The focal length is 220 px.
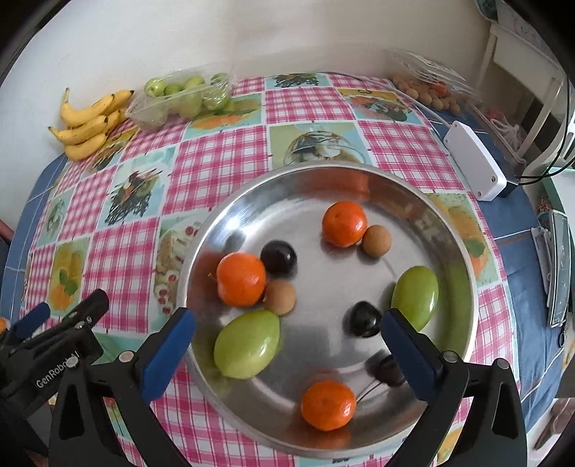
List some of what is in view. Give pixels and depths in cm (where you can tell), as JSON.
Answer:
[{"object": "round steel tray", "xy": [453, 259], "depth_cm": 14.8}, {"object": "white box", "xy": [474, 165]}]

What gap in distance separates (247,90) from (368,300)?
0.381 meters

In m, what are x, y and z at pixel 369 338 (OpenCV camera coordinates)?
(0.065, 0.072, 0.153)

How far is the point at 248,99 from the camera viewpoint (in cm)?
30.2

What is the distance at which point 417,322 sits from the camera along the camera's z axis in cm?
12.9

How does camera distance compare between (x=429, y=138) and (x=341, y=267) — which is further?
(x=429, y=138)

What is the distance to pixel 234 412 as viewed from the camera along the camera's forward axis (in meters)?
0.110

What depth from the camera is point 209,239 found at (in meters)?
0.165

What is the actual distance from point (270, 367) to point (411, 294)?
11.7cm

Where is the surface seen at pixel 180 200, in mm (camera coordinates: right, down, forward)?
(-117, -50, 219)

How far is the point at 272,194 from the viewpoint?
18.7 centimetres

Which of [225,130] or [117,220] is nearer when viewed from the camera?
[117,220]

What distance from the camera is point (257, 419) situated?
11.4 cm

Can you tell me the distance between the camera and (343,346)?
0.500 ft

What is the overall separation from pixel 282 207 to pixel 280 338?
112mm

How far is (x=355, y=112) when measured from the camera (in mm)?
266

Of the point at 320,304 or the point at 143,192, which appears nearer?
the point at 320,304

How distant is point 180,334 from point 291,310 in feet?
0.314
